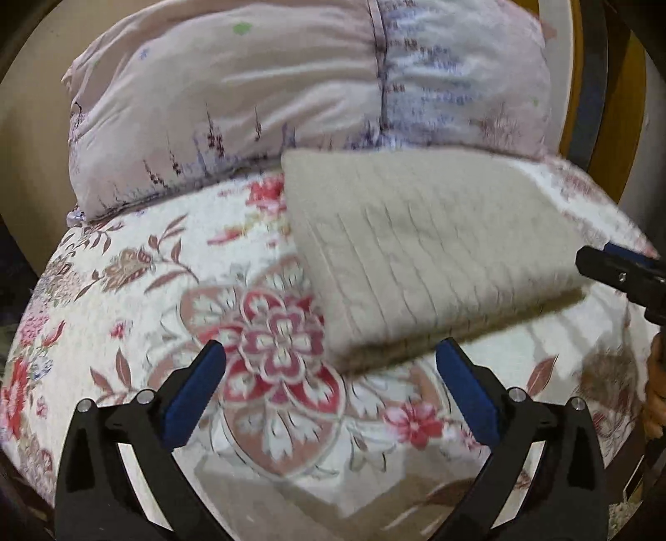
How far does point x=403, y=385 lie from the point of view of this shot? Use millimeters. 125 millimetres
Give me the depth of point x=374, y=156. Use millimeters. 210 millimetres
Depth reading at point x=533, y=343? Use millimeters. 129 millimetres
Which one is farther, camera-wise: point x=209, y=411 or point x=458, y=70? Point x=458, y=70
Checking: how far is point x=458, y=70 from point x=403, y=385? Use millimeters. 434 millimetres
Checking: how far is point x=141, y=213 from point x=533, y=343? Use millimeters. 453 millimetres
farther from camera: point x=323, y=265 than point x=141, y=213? No
